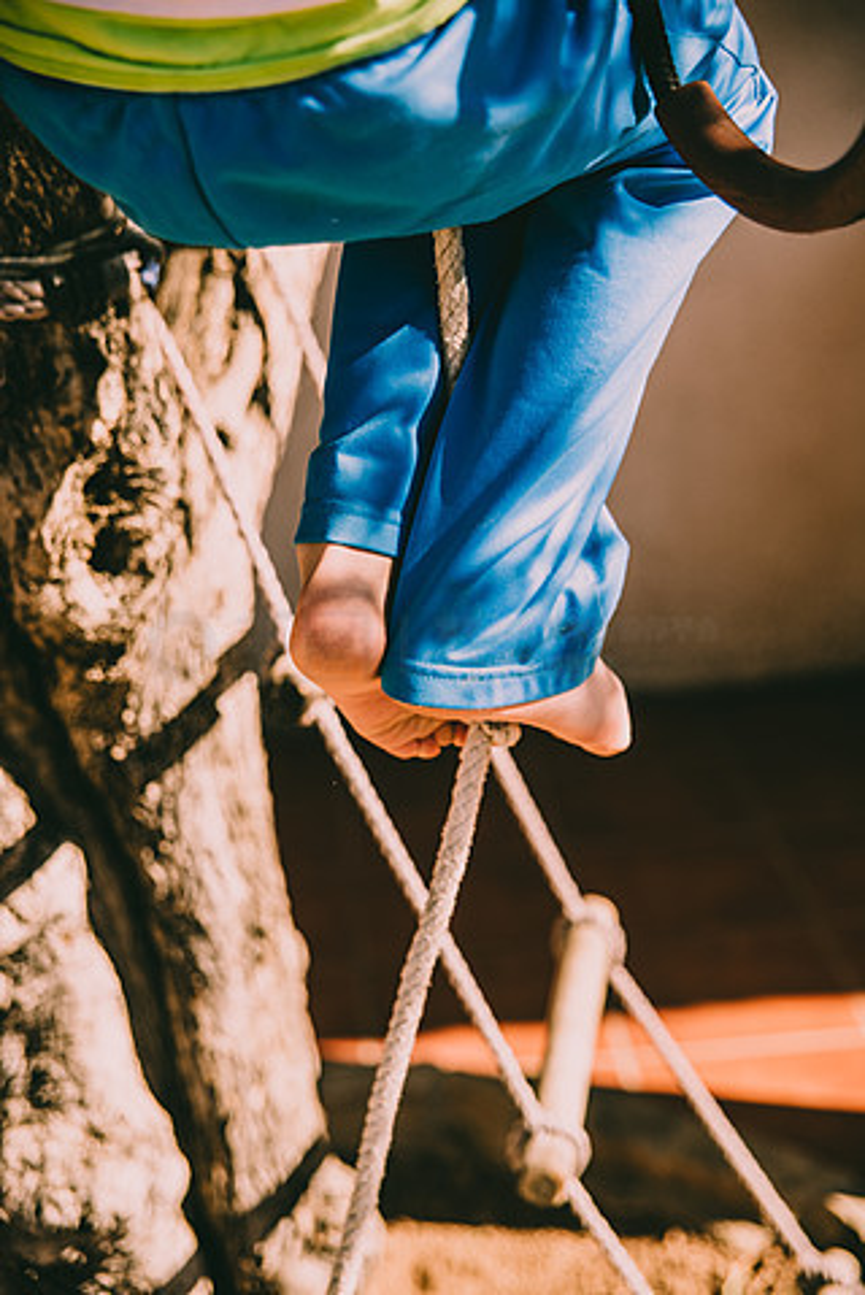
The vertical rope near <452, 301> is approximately 2 centimeters in width.
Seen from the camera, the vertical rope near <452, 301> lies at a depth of 150 centimeters.
